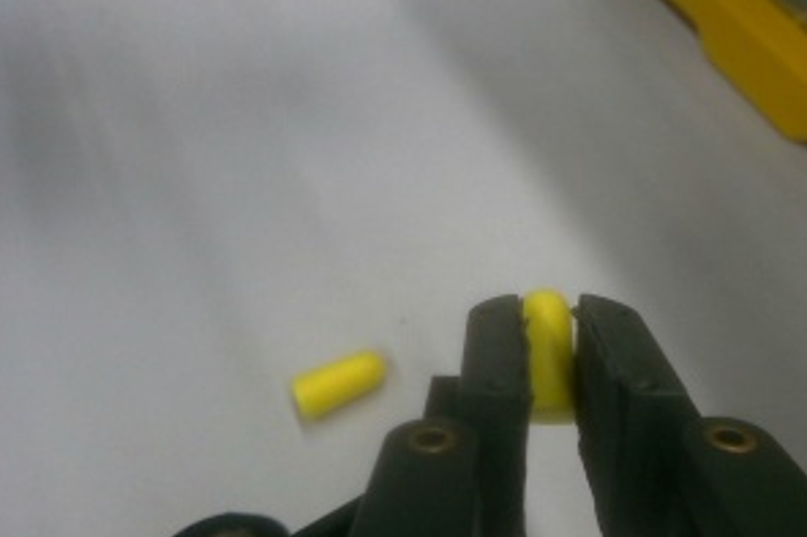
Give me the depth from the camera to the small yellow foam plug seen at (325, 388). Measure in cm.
approximately 15 centimetres
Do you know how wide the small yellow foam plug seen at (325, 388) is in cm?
approximately 1 centimetre
